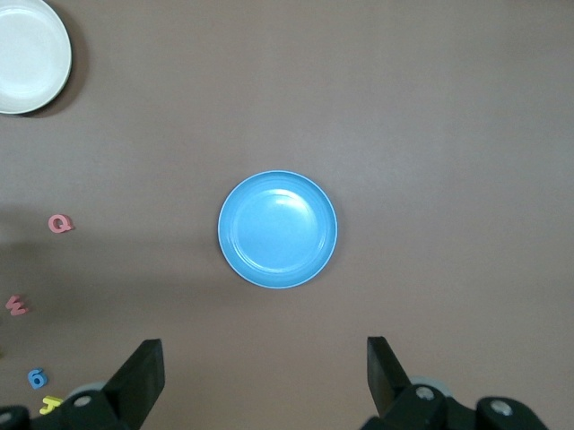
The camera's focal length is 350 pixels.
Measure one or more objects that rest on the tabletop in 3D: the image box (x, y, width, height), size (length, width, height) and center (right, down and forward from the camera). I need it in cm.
blue plate: [218, 171, 119, 117], [19.3, 19.2, 1.9], [-1.6, 2.5, 58.9] cm

